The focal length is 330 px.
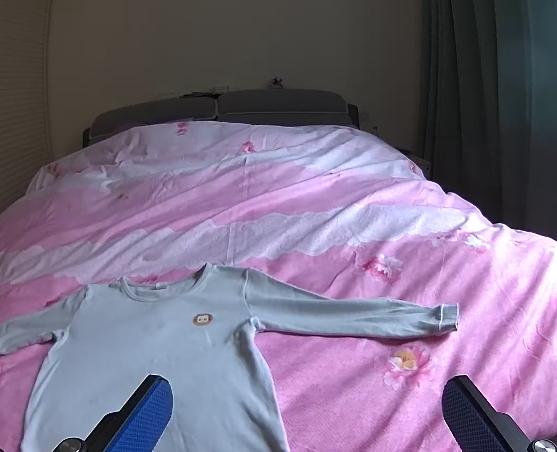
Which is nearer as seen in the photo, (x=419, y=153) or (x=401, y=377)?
(x=401, y=377)

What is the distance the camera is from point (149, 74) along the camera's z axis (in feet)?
6.991

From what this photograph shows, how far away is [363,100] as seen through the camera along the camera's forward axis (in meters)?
2.396

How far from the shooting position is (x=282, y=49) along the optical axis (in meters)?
2.201

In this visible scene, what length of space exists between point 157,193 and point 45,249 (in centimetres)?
32.5

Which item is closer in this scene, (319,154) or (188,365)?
(188,365)

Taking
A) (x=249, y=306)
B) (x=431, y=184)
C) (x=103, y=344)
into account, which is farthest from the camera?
(x=431, y=184)

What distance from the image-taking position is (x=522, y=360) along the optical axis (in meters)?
0.330

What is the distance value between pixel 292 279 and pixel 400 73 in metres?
2.433

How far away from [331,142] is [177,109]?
136.2 centimetres

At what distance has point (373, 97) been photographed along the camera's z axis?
2.390m

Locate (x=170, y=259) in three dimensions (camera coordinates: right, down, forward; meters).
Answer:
(-0.210, 0.060, 0.610)

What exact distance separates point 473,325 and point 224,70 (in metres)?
2.332

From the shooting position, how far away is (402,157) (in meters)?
1.112

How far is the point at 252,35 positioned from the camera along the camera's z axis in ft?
7.022

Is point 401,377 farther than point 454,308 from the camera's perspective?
No

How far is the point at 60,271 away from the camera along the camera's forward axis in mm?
565

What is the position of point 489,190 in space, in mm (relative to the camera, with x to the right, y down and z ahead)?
(1263, -267, 1690)

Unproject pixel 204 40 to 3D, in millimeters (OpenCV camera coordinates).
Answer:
(-566, -1389, 2111)

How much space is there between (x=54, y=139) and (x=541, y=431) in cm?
304.4

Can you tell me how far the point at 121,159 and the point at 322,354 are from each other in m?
0.924

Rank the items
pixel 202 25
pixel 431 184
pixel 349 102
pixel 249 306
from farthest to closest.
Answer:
pixel 349 102
pixel 202 25
pixel 431 184
pixel 249 306

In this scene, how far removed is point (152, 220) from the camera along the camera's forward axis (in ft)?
2.308
